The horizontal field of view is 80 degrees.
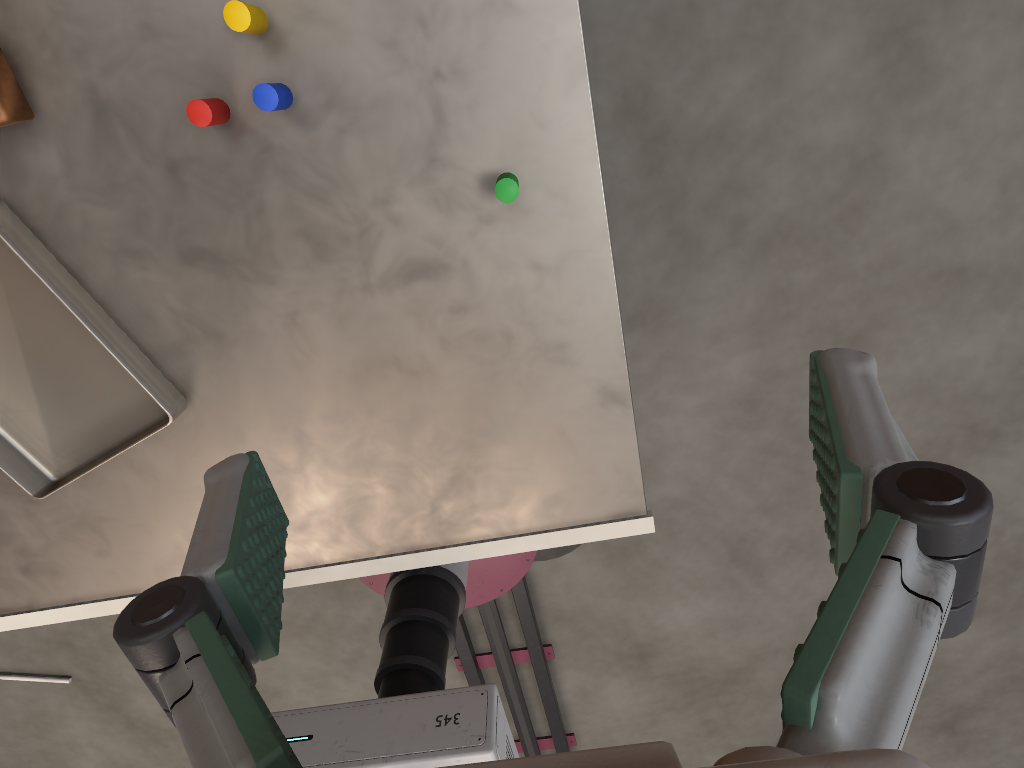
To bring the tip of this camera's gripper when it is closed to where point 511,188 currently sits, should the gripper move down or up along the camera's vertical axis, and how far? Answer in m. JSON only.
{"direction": "up", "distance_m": 0.174}

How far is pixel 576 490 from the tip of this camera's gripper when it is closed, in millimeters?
530

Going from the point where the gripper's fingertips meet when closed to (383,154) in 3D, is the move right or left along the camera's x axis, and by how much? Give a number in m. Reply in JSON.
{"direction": "left", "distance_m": 0.114}

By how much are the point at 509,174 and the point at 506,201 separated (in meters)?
0.029

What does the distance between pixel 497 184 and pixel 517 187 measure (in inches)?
0.65

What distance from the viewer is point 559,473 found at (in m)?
0.663

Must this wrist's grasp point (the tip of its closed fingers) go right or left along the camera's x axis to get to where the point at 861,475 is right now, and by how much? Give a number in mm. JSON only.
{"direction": "right", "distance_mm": 55}

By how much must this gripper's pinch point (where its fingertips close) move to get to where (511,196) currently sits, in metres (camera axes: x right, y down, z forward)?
(-0.005, -0.168, 0.341)

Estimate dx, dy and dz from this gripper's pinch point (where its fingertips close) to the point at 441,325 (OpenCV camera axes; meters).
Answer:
(-0.073, -0.071, 0.430)

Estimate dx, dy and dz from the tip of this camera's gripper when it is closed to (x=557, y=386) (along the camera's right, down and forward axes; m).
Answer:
(0.041, -0.012, 0.459)

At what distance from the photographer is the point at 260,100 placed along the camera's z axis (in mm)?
468

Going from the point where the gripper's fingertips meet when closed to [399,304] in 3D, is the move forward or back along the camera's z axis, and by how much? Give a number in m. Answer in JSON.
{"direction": "forward", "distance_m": 0.421}

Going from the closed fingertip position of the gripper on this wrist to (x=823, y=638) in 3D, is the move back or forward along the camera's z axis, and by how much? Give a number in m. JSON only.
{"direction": "back", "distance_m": 0.080}

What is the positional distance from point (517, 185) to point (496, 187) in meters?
0.017

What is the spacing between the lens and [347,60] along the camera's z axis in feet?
1.599

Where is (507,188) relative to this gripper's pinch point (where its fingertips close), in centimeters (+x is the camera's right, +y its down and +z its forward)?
(-0.8, -17.4, 33.8)

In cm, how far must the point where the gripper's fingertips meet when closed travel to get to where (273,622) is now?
7.2

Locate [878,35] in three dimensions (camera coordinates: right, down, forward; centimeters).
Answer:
(70.3, -66.9, 116.8)

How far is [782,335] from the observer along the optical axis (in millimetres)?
1445

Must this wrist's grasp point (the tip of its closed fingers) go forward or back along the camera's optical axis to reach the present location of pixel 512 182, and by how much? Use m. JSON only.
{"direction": "forward", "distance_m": 0.337}
